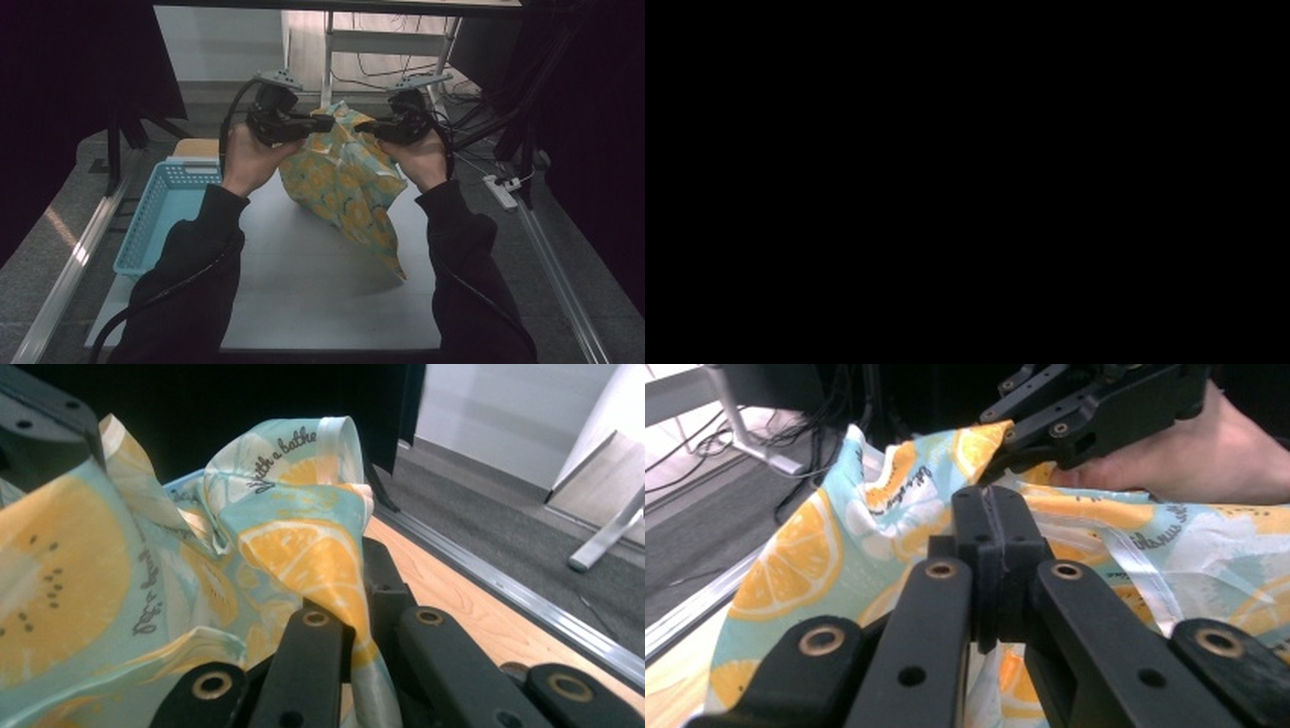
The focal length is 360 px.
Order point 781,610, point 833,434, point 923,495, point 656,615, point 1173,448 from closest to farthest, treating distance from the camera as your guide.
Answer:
point 781,610
point 923,495
point 1173,448
point 656,615
point 833,434

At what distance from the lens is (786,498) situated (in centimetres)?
150.8

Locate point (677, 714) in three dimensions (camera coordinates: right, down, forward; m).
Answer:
(-0.311, 0.180, 0.376)

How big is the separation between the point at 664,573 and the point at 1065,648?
152.6 centimetres

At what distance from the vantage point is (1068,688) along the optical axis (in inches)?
2.98

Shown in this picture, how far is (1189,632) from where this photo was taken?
0.065m

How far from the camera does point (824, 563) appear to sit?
12.5 centimetres

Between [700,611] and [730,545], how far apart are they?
0.291 meters

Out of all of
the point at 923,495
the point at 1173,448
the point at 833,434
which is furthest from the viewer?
the point at 833,434

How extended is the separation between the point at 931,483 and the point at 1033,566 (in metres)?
0.072

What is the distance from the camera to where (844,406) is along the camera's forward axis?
1.778 metres

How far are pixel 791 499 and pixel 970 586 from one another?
63.91 inches

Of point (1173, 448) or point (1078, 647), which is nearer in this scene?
point (1078, 647)

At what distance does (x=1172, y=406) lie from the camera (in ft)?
0.512

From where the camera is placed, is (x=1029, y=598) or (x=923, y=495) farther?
(x=923, y=495)

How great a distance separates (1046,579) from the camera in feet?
0.259

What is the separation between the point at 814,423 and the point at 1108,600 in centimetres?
209.5

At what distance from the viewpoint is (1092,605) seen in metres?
0.071

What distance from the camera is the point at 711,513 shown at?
1402mm

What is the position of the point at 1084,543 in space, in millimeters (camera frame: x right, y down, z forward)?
(44, -1, 137)

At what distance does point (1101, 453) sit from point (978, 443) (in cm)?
5.5

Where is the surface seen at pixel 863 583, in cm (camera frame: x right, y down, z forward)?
(-4.0, 1.4, 13.8)

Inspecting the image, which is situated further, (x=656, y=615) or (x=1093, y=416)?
(x=656, y=615)
